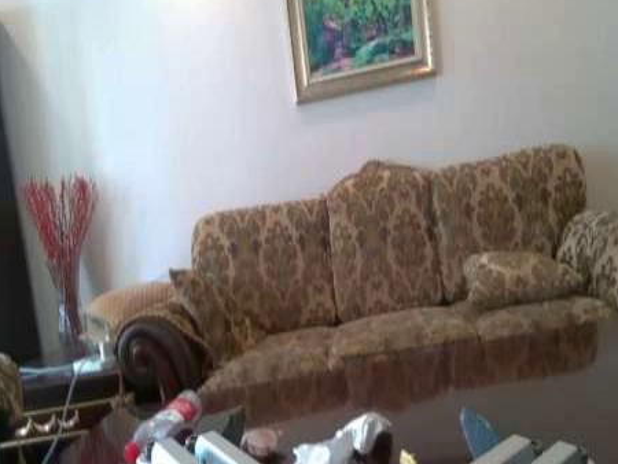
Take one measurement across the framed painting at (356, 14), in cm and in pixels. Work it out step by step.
True size ~ 76.9 cm
Opposite edges: (290, 22), (428, 7)
Size in the image = sqrt((428 - 290)**2 + (22 - 7)**2) = 139 px
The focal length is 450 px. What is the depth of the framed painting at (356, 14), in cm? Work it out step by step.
Distance = focal length * true size / size in the image = 450 * 76.9 / 139 = 249.0 cm
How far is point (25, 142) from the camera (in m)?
2.682
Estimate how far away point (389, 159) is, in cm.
254.6
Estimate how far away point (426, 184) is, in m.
2.281
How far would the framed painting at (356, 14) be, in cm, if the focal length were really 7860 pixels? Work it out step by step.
Distance = focal length * true size / size in the image = 7860 * 76.9 / 139 = 4348.4 cm
